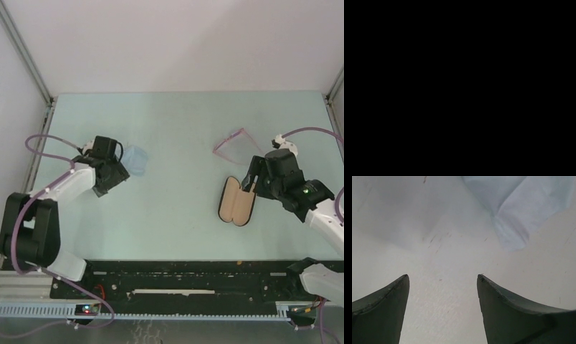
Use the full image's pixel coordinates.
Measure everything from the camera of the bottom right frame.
In which lateral direction, left or right, does the light blue cloth near column 519, row 207 sit relative to the gripper? right
The light blue cloth near column 519, row 207: still ahead of the fingertips after they advance 17 cm in the direction they face? no
